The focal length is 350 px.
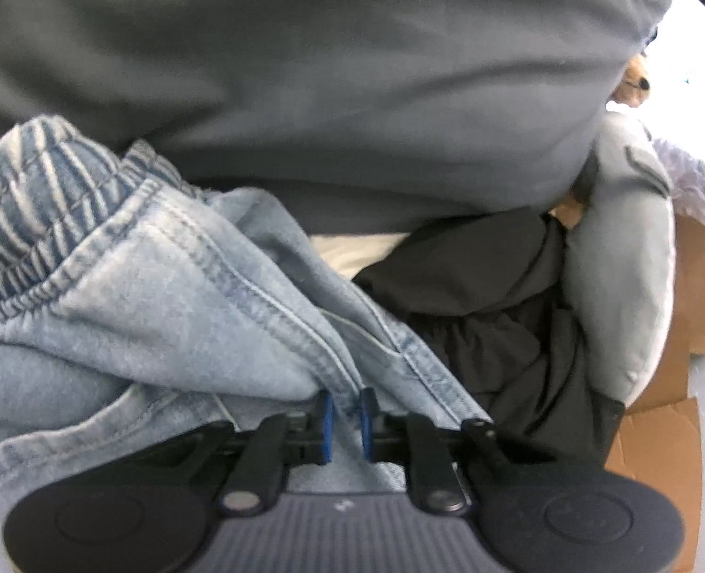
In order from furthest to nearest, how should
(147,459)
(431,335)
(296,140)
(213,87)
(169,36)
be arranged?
(431,335), (296,140), (213,87), (169,36), (147,459)

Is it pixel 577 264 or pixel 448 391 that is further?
pixel 577 264

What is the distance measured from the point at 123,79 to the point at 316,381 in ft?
0.489

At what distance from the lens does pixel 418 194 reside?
191mm

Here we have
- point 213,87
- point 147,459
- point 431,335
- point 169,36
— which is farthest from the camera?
point 431,335

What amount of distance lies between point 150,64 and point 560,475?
185mm

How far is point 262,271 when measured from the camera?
0.401 feet

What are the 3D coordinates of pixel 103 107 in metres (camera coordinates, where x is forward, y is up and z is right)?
(0.104, 0.078, -0.104)

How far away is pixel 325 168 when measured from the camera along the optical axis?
6.68 inches

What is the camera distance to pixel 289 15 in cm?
10.1

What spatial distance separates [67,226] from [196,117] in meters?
0.073

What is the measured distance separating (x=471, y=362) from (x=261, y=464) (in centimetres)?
16.3

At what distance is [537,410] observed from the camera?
202 millimetres

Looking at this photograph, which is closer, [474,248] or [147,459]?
[147,459]

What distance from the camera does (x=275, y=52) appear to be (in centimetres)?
11.4

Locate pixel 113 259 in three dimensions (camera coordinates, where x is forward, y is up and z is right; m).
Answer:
(0.092, 0.010, -0.076)

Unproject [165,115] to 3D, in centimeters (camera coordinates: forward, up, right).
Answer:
(12.2, 7.6, -8.0)

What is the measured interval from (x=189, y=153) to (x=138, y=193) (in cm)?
5.3

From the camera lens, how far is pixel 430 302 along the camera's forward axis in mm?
195

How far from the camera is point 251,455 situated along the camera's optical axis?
0.074 meters

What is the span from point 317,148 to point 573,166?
17.6cm

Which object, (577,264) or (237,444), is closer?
(237,444)

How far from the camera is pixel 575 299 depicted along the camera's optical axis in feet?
0.720
